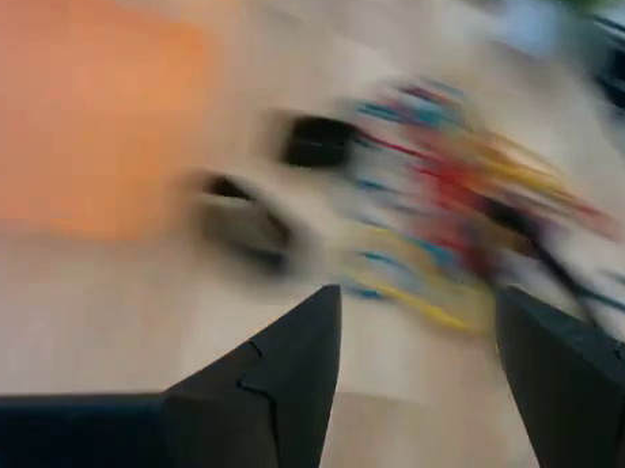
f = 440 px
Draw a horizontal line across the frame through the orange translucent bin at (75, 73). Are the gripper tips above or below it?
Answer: In the frame, the gripper tips are below the orange translucent bin at (75, 73).
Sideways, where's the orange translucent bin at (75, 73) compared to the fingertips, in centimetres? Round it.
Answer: Roughly 15 centimetres left.
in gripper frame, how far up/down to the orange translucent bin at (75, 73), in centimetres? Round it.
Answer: It's 5 centimetres up in the gripper's frame.
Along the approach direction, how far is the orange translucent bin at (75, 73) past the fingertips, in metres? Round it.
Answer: Estimated 0.12 metres.
